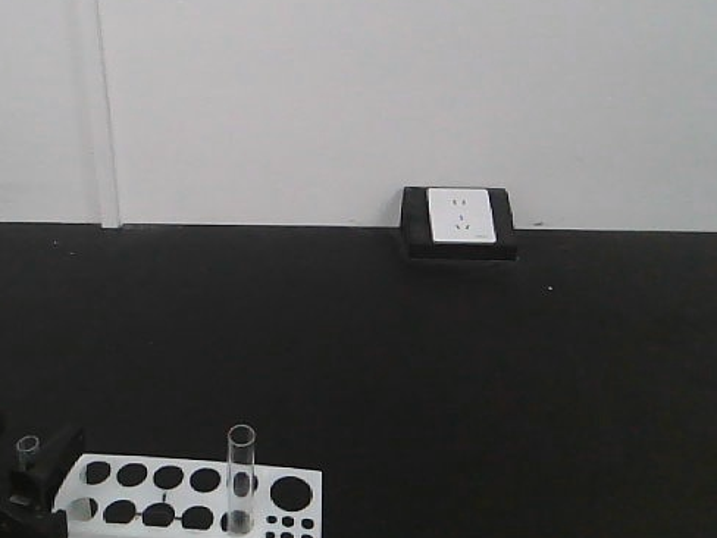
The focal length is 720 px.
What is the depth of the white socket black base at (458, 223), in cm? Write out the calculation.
True span ≈ 10.4 cm
Endpoints: (458, 187), (458, 259)
Span in pixels = 259 - 187 = 72 px
Distance = focal length · true span / span in pixels = 720 · 10.4 / 72 = 104.0 cm
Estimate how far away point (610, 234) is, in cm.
106.3
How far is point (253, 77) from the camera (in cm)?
99.6
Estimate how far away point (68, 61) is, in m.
0.987
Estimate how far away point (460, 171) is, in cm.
103.6
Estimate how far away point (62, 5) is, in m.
0.962
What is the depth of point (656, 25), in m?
0.945
